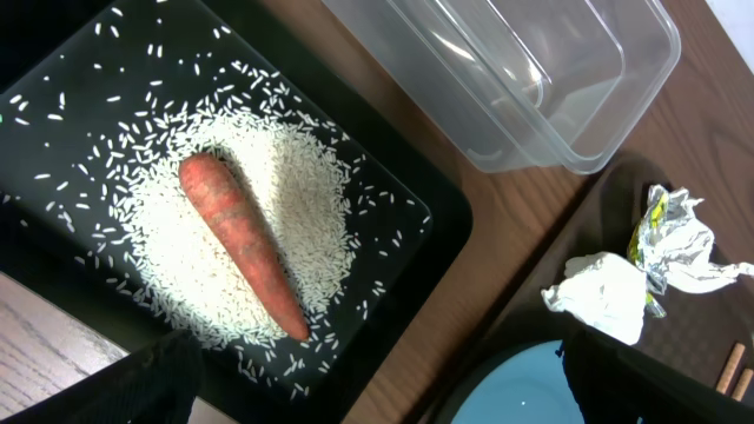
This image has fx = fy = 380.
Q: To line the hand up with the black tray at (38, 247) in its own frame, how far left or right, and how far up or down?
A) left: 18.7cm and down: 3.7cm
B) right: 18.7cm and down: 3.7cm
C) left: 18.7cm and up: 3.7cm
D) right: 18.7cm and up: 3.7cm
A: A
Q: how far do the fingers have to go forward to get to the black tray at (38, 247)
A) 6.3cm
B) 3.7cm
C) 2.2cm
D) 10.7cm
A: D
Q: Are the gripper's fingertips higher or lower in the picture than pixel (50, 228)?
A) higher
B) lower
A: B
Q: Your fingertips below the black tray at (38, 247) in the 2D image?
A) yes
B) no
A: A
